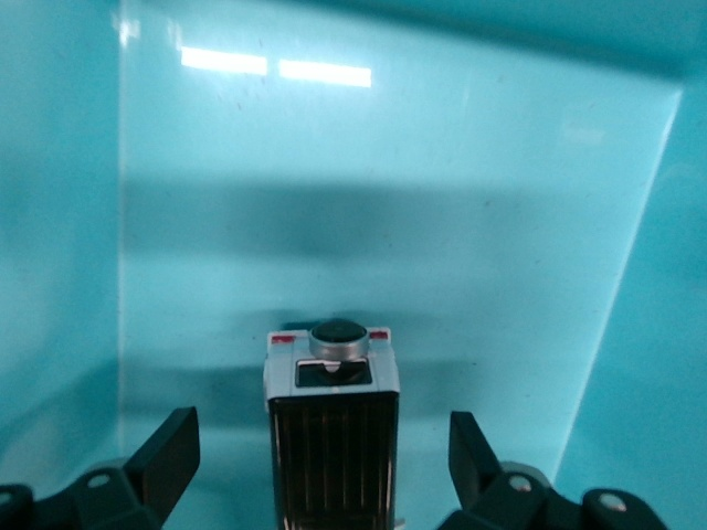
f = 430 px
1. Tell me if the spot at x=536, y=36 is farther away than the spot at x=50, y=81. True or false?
true
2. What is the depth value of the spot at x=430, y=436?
roughly 20.9 centimetres
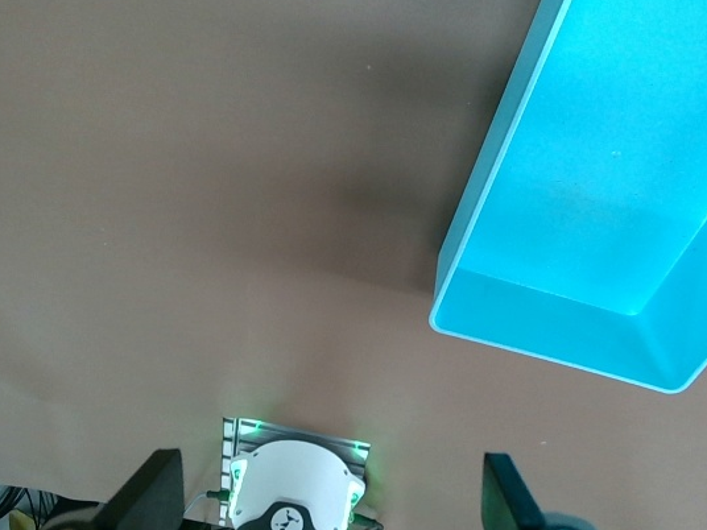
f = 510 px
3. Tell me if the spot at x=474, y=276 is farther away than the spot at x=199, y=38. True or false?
true
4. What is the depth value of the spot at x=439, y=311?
roughly 44.4 centimetres
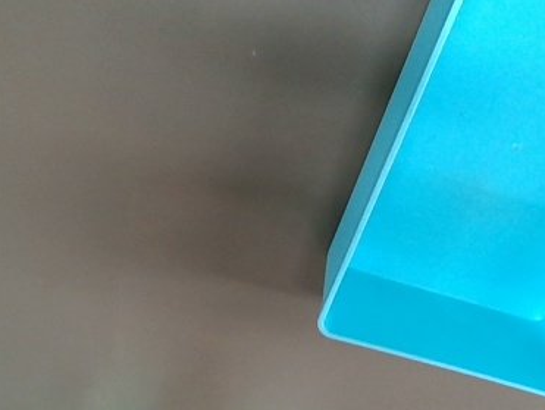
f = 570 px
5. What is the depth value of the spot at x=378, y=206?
roughly 49.9 centimetres
